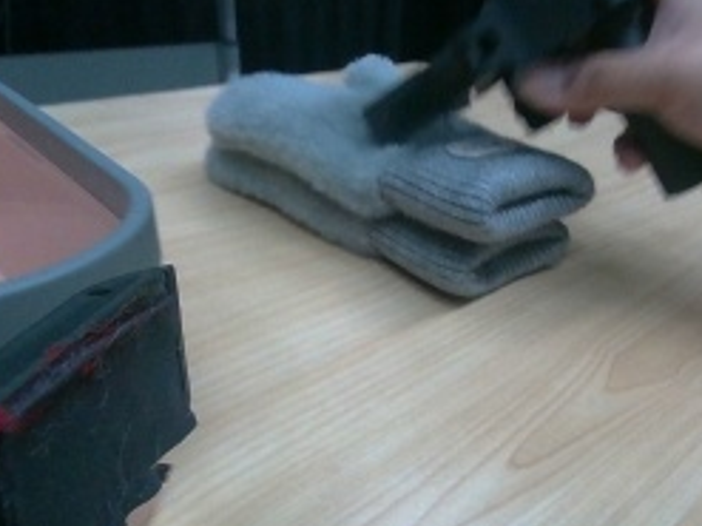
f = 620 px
Query: How far are the surface at (83, 299) and the surface at (311, 336) from each other? (Unit: mm) A rough figure will do. Answer in JSON.
Result: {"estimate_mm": 176}
Query: Which is nearer to us in this shot, the surface at (308, 331) or the surface at (302, 12)? Answer in JSON.
Result: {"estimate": "surface at (308, 331)"}
Query: Estimate depth: the surface at (643, 280). (Unit: mm) A rough figure will do. Answer in JSON.
Result: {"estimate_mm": 300}
Query: Which lies at the greater depth: the surface at (311, 336) or the surface at (83, 299)? Answer in JSON.
Result: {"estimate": "surface at (311, 336)"}
